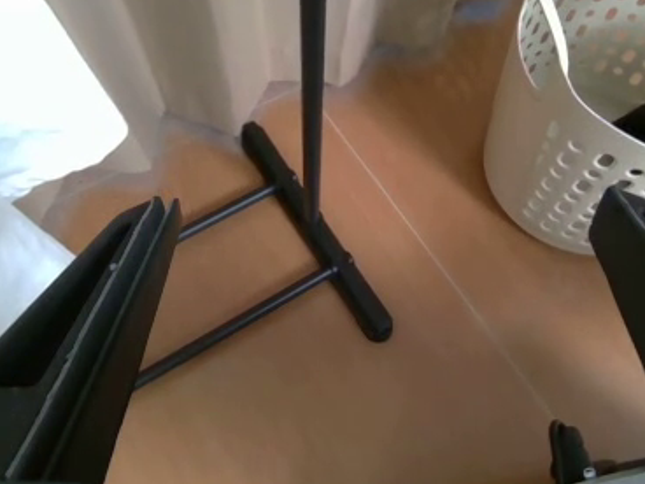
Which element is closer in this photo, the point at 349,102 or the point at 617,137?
the point at 617,137

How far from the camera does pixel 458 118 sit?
1003mm

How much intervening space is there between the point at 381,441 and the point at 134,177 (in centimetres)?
56.2

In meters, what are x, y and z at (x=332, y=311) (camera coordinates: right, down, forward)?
(0.016, 0.102, 0.851)

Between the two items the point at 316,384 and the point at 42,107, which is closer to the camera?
the point at 42,107

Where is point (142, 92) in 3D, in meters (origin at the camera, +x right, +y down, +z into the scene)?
(-0.254, -0.214, 0.825)

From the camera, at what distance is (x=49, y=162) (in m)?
0.523

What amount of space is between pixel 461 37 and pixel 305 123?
593 millimetres

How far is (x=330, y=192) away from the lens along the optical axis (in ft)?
3.075

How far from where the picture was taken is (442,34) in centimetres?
102.8

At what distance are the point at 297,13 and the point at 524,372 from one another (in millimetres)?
619

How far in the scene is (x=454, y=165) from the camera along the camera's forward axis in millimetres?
960

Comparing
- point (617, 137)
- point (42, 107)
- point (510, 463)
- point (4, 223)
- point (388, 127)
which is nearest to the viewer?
point (4, 223)

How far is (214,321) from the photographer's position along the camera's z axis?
844 mm

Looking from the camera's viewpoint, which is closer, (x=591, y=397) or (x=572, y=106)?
(x=572, y=106)

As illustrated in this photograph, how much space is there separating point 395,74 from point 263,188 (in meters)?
0.343

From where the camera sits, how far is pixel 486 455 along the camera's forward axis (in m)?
0.765

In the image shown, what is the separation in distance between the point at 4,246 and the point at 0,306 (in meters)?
0.043

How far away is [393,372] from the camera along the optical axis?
81.3cm

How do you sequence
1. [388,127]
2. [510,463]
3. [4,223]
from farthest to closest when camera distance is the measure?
[388,127] → [510,463] → [4,223]

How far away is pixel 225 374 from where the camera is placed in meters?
0.813

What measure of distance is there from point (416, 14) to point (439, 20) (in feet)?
0.158

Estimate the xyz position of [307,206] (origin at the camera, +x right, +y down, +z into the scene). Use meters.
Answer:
(-0.019, -0.052, 0.823)
